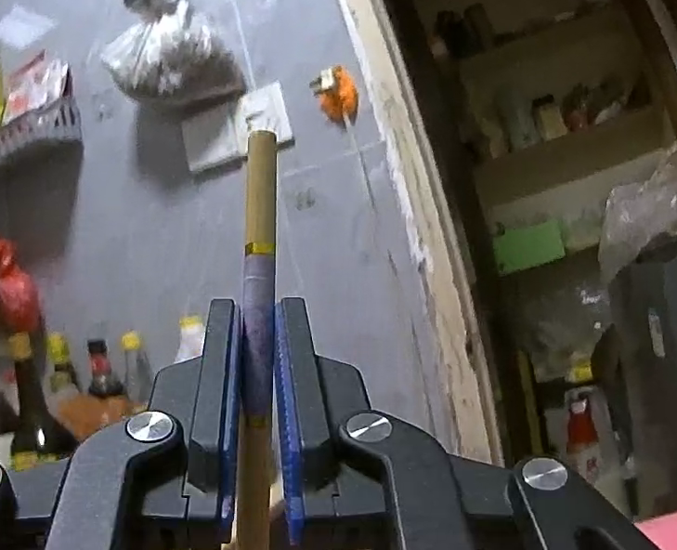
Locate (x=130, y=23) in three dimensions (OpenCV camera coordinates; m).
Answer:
(-0.353, -0.427, 0.865)

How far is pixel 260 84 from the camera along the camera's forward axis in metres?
0.794

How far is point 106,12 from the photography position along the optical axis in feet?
2.893

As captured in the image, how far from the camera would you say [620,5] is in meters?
1.710

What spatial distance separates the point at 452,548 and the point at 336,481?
2.3cm

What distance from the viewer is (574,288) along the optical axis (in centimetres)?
183.9

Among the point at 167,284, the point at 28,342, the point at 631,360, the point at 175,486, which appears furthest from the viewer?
the point at 631,360

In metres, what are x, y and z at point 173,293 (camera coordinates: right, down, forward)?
(-0.252, 0.032, 0.856)

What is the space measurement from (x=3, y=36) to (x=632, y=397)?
1.783 metres

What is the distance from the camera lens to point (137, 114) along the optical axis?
2.838 feet

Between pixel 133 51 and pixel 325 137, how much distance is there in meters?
0.316

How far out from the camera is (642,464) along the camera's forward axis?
1398mm

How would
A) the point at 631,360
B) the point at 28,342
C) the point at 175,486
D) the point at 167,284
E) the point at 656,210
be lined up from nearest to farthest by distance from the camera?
the point at 175,486
the point at 28,342
the point at 167,284
the point at 656,210
the point at 631,360

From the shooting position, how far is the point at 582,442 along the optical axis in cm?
153.5

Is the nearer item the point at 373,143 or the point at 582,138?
the point at 373,143

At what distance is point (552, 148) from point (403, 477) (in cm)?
202.7

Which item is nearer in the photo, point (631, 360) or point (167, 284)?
point (167, 284)

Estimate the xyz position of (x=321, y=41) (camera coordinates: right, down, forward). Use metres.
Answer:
(-0.018, -0.328, 0.762)

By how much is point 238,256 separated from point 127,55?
13.51 inches

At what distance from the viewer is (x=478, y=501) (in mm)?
75

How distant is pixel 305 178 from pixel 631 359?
103.3 centimetres

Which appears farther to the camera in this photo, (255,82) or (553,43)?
(553,43)

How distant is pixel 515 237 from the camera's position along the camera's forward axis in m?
1.812
